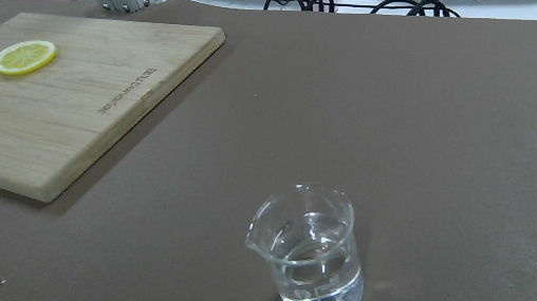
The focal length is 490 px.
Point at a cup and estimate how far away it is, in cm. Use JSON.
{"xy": [328, 294], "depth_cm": 23.6}
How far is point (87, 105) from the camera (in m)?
0.43
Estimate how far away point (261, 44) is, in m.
0.50
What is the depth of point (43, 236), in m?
0.34
